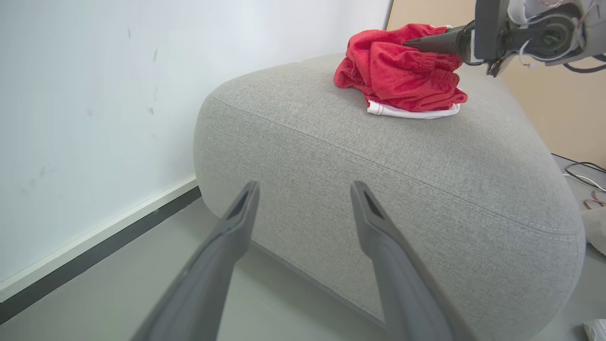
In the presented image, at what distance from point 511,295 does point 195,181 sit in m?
0.587

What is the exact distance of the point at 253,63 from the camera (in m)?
0.570

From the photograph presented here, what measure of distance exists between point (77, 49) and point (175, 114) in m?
0.178

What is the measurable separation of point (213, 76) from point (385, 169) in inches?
16.97

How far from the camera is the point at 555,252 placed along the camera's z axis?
20.3 cm

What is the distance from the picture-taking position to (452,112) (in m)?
0.294

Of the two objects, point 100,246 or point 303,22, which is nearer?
point 100,246

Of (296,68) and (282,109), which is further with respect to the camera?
(296,68)

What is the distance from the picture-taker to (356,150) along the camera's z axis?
260 mm

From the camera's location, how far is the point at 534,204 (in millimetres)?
217

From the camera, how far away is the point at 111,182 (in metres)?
0.390

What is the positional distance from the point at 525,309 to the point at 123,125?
59.7cm

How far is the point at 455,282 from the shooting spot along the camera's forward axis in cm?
23.2

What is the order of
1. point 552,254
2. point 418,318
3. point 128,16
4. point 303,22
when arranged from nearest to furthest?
point 418,318 → point 552,254 → point 128,16 → point 303,22

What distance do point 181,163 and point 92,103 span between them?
0.666ft

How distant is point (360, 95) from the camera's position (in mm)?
322

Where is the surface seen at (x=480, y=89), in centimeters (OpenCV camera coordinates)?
(33.5, -17.2, 42.4)

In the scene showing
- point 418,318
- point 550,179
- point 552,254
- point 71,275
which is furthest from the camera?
point 71,275

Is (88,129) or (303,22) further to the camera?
(303,22)

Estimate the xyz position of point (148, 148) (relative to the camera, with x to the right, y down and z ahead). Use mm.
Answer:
(-301, -60, 426)

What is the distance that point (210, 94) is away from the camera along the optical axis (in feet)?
1.134

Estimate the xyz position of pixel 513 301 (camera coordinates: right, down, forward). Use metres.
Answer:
(0.208, 0.122, 0.215)

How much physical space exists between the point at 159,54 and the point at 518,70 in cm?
140.1
